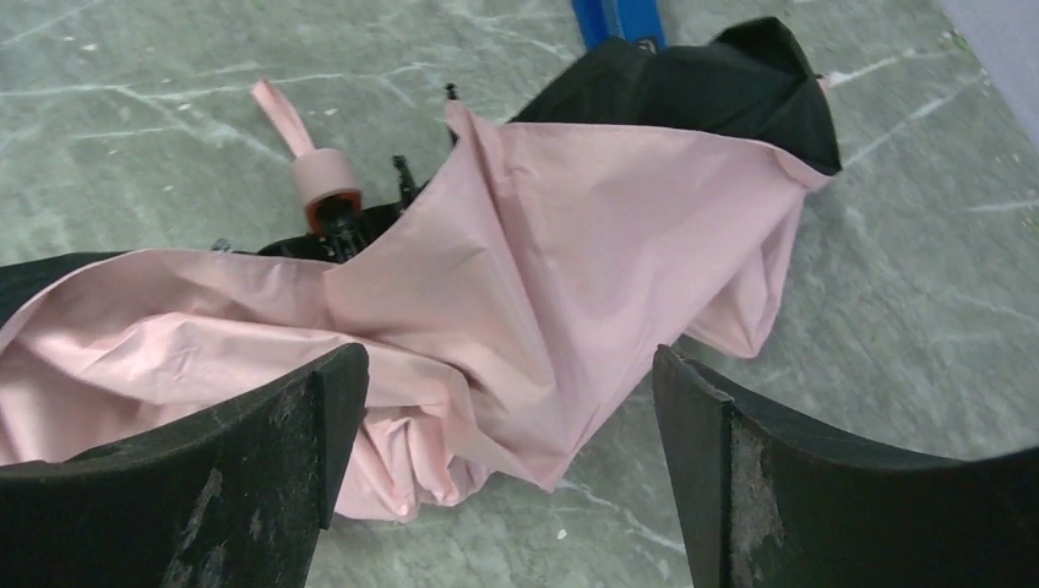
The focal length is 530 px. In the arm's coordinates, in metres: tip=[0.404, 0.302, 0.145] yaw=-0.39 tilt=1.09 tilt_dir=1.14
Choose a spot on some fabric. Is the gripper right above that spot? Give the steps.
Fabric: pixel (589, 239)
Going straight down, the gripper lands at: (507, 364)
Offset right in the image: about 0.028 m
Offset up in the image: about 0.041 m
Image right, in the arm's axes = (cos(yaw), sin(yaw)) = (cos(-0.39), sin(-0.39)) = (0.925, -0.380)
Image up, in the arm's axes = (-sin(yaw), cos(yaw)) = (0.380, 0.925)
Move = offset right * image right + offset up * image up = 0.028 * (0.925, -0.380) + 0.041 * (0.380, 0.925) = (0.041, 0.027) m
Goal = tip + move = (0.404, 0.302) + (0.041, 0.027) = (0.445, 0.329) m
Length of the move = sqrt(0.041^2 + 0.027^2) = 0.049 m
Lined up (within 0.02 m)? 0.049 >= 0.02, so no
